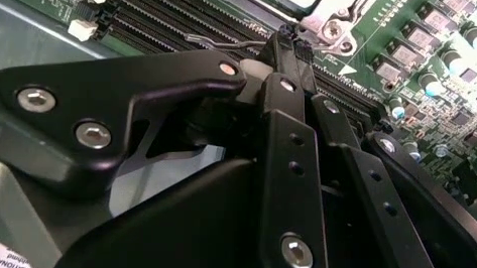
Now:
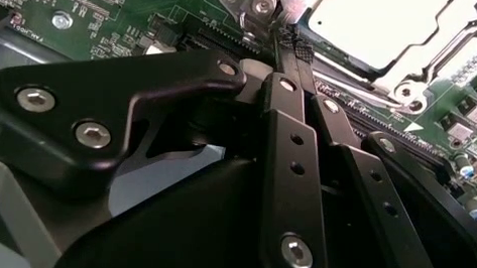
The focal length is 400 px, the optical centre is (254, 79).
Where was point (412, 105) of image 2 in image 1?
[343, 46]
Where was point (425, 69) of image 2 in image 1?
[350, 9]
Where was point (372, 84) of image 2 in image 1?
[301, 23]
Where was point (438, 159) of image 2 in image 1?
[373, 102]
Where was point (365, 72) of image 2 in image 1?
[293, 11]
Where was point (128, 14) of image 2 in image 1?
out of view
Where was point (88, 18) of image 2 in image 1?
out of view
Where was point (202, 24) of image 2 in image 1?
out of view
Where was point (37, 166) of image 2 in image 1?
on the gripper
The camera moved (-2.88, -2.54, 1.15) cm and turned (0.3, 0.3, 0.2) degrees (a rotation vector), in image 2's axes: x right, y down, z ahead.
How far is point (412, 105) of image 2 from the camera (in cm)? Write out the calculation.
Same point in image 1: (343, 46)
Lens distortion: small
Corrected for the turn = (343, 46) rotated by (-0.3, -0.3, -0.2) degrees = (341, 48)
Parallax in x = 341 − 412 = -71 px
Pixels from centre = 341 − 254 = 87 px
Depth = (focal length × move right − pixels from centre × move ahead) ÷ parallax = (400 × (-2.88) − 87 × 1.15) ÷ (-71) = (-1152 − 100.05) ÷ (-71) = -1252.05 ÷ (-71) = 17.6 cm
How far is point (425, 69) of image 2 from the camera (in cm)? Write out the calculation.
Same point in image 1: (350, 9)
Lens distortion: small
Corrected for the turn = (350, 9) rotated by (-0.3, -0.3, -0.2) degrees = (347, 11)
Parallax in x = 347 − 425 = -78 px
Pixels from centre = 347 − 254 = 93 px
Depth = (focal length × move right − pixels from centre × move ahead) ÷ parallax = (400 × (-2.88) − 93 × 1.15) ÷ (-78) = (-1152 − 106.95) ÷ (-78) = -1258.95 ÷ (-78) = 16.1 cm
